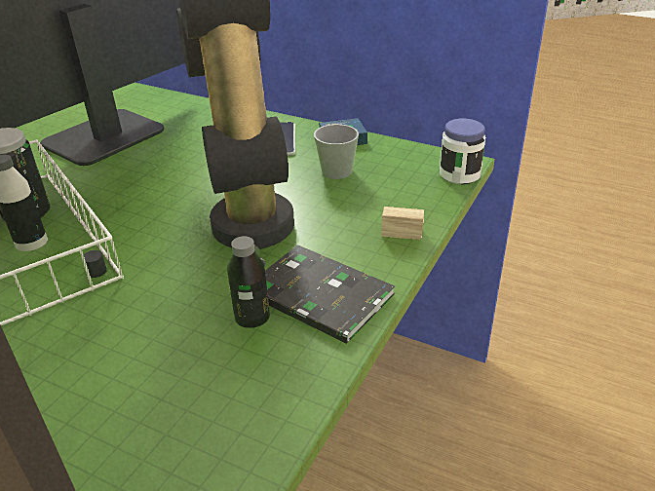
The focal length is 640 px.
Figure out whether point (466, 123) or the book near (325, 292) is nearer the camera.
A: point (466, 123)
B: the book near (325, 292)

B: the book near (325, 292)

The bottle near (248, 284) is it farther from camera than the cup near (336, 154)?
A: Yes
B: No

B: No

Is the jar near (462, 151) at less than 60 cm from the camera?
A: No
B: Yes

A: No

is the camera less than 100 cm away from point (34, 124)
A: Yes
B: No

B: No

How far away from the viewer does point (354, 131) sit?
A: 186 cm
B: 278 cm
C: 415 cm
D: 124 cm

D: 124 cm

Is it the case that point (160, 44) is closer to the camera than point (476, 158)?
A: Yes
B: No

B: No

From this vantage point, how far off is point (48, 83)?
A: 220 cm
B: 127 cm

B: 127 cm

